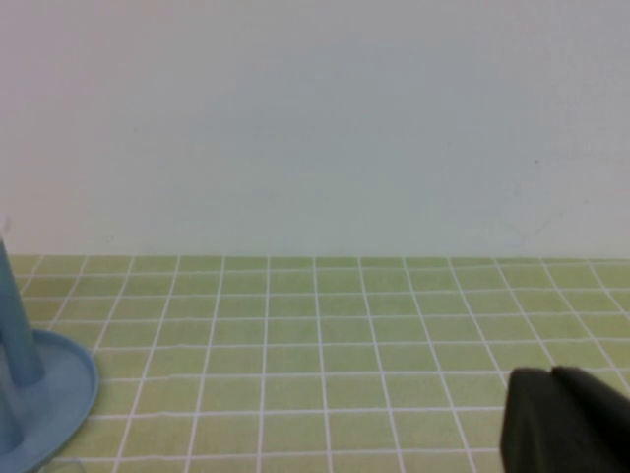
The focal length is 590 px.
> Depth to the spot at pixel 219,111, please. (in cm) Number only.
55.2
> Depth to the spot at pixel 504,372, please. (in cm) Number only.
48.4
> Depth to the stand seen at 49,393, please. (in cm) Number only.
45.1
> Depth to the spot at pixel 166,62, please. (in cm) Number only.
52.9
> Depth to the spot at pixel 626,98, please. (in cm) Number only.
55.1
